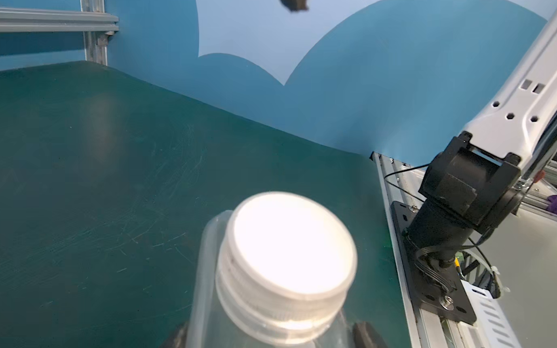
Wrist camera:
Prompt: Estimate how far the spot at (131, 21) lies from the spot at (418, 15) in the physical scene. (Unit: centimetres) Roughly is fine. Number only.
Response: 58

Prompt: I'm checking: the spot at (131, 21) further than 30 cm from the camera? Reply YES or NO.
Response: YES

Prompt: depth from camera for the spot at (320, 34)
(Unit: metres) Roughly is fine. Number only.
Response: 0.52

